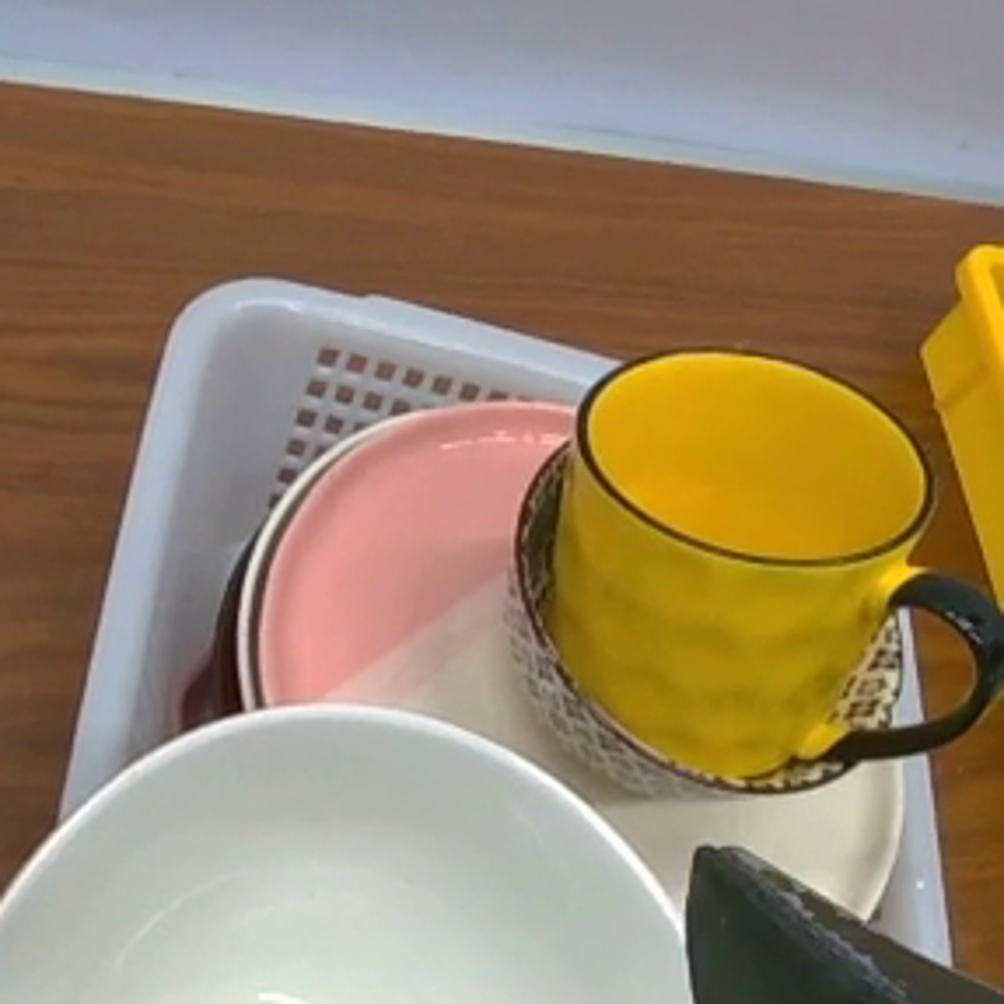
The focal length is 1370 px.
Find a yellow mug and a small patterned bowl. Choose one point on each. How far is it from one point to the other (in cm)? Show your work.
Yellow mug: at (746, 498), depth ~ 35.4 cm
Small patterned bowl: at (575, 722), depth ~ 35.0 cm
Offset in the image plane ~ 7.3 cm
Depth offset = 35.4 - 35.0 = 0.4 cm
Distance = sqrt(offset in the image plane**2 + depth offset**2) = sqrt(7.3**2 + 0.4**2) = 7.3 cm
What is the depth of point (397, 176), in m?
0.65
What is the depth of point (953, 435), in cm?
66.2
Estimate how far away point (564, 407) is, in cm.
48.1
